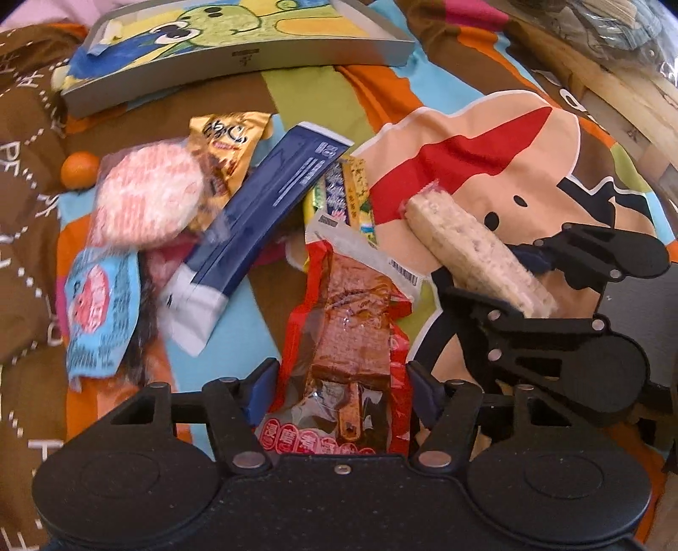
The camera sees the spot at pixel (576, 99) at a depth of 0.311 m.
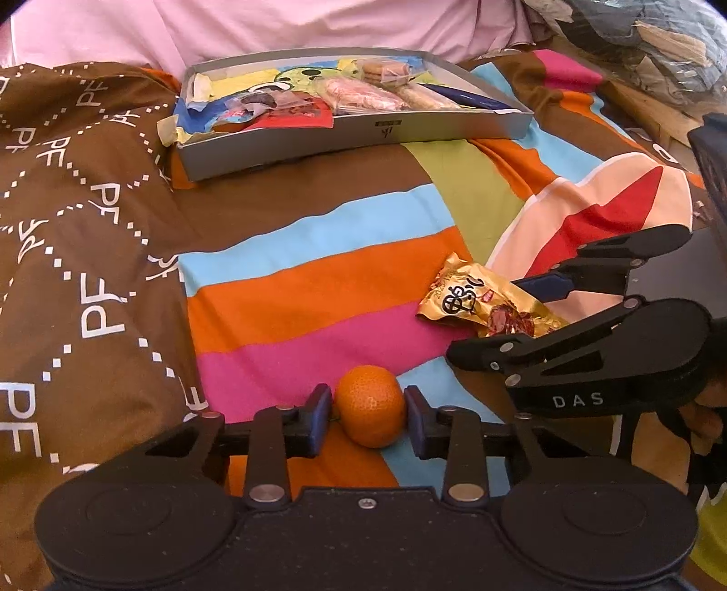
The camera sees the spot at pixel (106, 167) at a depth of 0.167 m.
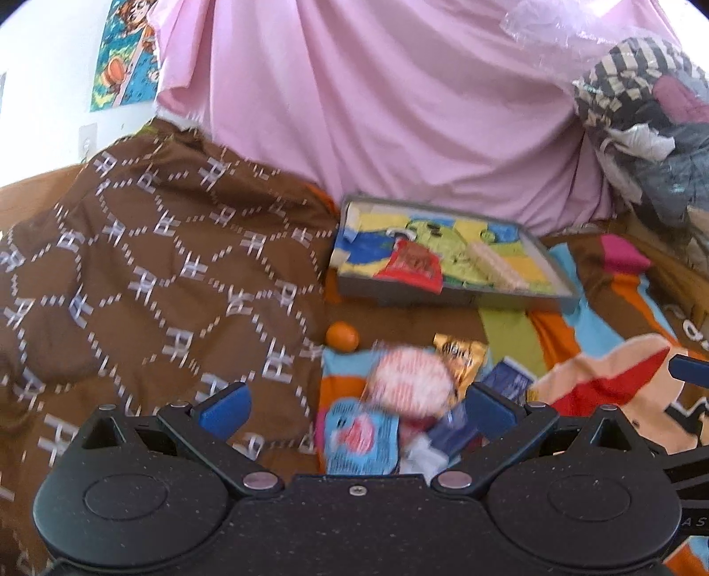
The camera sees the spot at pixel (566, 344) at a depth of 0.364 m.
